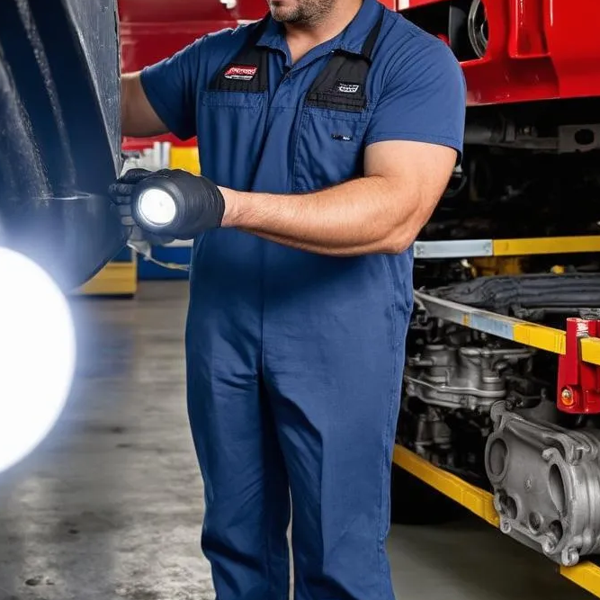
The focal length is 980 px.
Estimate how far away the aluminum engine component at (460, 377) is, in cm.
265.6
